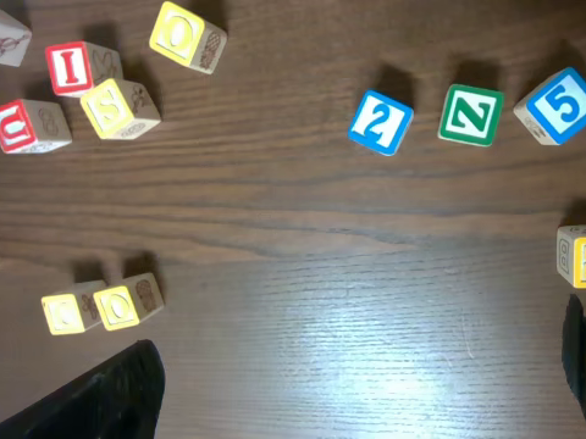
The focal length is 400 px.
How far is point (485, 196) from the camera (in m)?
0.256
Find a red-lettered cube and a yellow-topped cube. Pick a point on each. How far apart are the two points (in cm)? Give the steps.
Red-lettered cube: at (84, 62), depth: about 25.1 cm
Yellow-topped cube: at (188, 38), depth: about 23.7 cm
Difference in the image plane: about 7.3 cm
Depth difference = 25.1 - 23.7 = 1.4 cm
Distance = sqrt(difference in the image plane^2 + depth difference^2) = sqrt(7.3^2 + 1.4^2) = 7.4 cm
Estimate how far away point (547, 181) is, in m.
0.248
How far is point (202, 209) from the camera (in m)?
0.289
